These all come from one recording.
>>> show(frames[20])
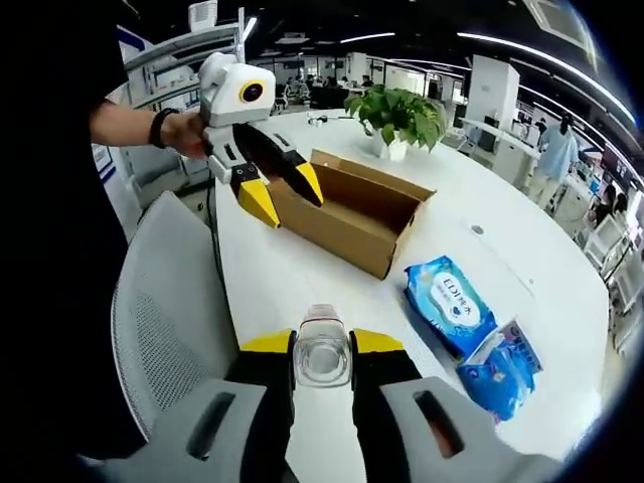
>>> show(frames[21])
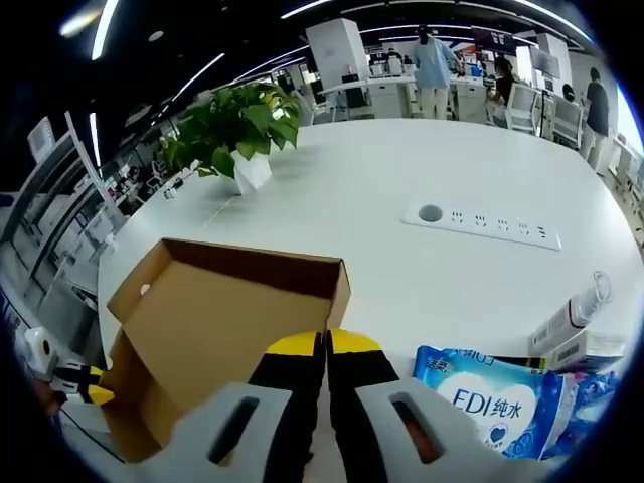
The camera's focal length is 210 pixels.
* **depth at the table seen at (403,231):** 309 mm
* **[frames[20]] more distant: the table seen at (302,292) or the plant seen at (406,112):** The plant
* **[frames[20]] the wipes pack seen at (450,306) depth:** 270 mm
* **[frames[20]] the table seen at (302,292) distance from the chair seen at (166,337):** 230 mm
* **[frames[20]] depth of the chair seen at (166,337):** 203 mm
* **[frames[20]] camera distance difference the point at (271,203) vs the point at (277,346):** 93 mm
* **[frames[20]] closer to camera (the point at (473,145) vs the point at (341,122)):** The point at (341,122)
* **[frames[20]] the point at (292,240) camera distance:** 437 mm
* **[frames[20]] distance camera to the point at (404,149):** 739 mm
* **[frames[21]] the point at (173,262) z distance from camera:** 280 mm
